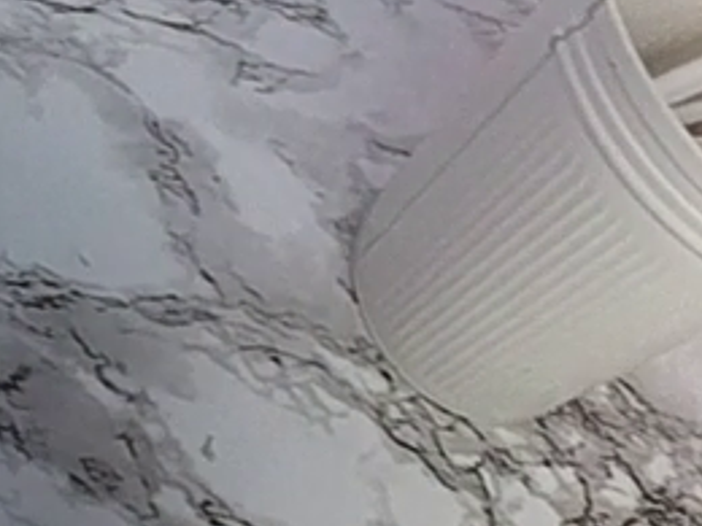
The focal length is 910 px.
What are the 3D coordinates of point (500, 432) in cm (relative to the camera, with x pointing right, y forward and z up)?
(5.5, 32.6, -6.1)

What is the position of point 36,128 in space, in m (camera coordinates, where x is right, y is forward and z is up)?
(-0.109, 0.307, 0.050)

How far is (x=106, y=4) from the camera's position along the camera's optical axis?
34.2 centimetres

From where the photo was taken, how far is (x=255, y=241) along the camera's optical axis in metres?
0.320

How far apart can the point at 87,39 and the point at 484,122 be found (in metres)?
0.164

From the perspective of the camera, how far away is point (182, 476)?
0.274 metres

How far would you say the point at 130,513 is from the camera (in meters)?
0.263

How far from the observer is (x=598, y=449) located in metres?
0.340

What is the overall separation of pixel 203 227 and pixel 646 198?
16.0 centimetres

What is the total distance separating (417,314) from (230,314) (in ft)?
0.204

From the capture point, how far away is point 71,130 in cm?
31.2

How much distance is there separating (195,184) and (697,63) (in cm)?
17.4

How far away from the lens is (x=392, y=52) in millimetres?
385

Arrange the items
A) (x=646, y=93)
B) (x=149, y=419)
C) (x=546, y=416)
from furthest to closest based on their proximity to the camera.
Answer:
(x=546, y=416), (x=149, y=419), (x=646, y=93)

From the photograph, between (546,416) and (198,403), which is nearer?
(198,403)

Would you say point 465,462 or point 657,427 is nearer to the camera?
point 465,462

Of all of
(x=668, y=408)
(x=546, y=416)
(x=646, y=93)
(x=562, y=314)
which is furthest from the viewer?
(x=668, y=408)

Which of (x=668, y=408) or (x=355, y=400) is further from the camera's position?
(x=668, y=408)

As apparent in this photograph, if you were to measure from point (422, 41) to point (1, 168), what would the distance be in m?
0.191

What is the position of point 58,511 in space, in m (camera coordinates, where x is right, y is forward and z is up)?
(-0.087, 0.255, -0.073)

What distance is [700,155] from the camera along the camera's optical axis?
0.192 meters

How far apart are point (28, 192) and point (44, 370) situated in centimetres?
6.4

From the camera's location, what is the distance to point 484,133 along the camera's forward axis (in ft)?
0.823
